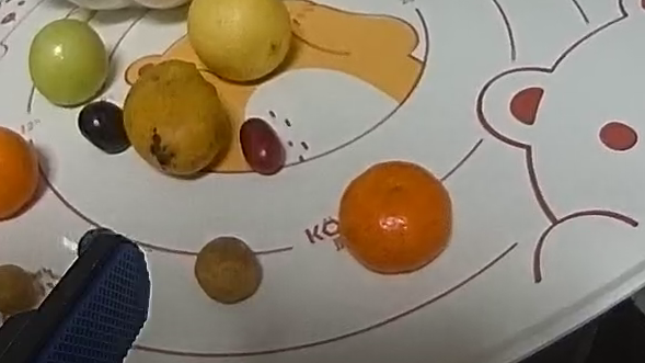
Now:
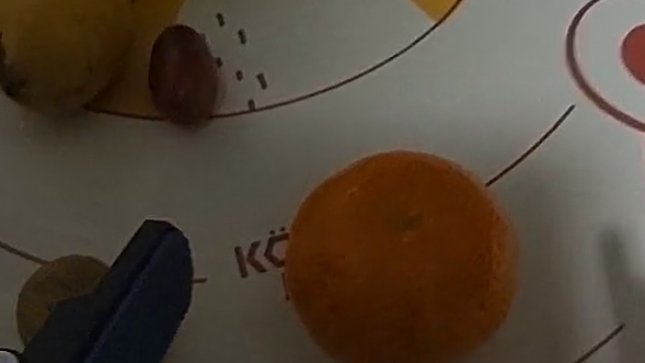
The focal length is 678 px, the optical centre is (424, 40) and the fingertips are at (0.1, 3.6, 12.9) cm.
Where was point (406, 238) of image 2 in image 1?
[396, 197]
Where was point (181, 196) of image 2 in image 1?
[269, 209]
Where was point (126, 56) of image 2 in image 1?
[226, 138]
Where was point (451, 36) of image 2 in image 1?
[409, 110]
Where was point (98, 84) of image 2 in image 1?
[212, 155]
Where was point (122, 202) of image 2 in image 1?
[235, 217]
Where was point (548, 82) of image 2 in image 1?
[467, 128]
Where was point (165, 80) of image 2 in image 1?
[252, 149]
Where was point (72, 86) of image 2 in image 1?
[201, 156]
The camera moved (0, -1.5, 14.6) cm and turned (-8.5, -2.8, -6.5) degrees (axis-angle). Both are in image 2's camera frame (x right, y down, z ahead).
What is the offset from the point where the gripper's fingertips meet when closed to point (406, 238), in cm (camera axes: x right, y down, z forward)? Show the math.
Same point in image 1: (396, 197)
Lens distortion: small
With the camera's turn undone = (396, 197) rotated by (8.5, 2.8, 6.5) degrees = (418, 92)
Parallax in y = 92 - 238 = -146 px
Pixels from centre = 92 - 40 = 52 px
Depth = (focal length * move down - pixels from centre * move ahead) / parallax = (678 * (-1.5) - 52 * 14.6) / (-146) = (-1017 - 759.2) / (-146) = -1776.2 / (-146) = 12.2 cm
Right of the camera = (x - centre x) * depth / focal length = (406 - 424) * 12.2 / 678 = -0.3 cm
Down from the camera = (y - centre y) * depth / focal length = (238 - 40) * 12.2 / 678 = 3.6 cm
From the fingertips = (right, down, depth) - fingertips = (-0.3, 3.6, 12.2) - (0.1, 3.6, 12.9) = (-0.4, 0.0, -0.7) cm
If I closed now, would that point be between the fingertips? yes
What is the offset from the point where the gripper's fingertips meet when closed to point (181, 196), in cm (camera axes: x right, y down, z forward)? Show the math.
Same point in image 1: (269, 209)
Lens distortion: noticeable, but triangulation still works here
With the camera's turn undone = (269, 209) rotated by (8.5, 2.8, 6.5) degrees = (295, 88)
Parallax in x = 295 - 181 = 114 px
Pixels from centre = 295 - 424 = -129 px
Depth = (focal length * move right - pixels from centre * move ahead) / parallax = (678 * 0 - (-129) * 14.6) / 114 = (0 - (-1883.4)) / 114 = 1883.4 / 114 = 16.5 cm
Right of the camera ~ -6.3 cm
Down from the camera ~ 4.1 cm
From the fingertips = (right, down, depth) - fingertips = (-6.3, 4.1, 16.5) - (0.1, 3.6, 12.9) = (-6.4, 0.5, 3.6) cm
If I closed now, would that point be between the fingertips? no
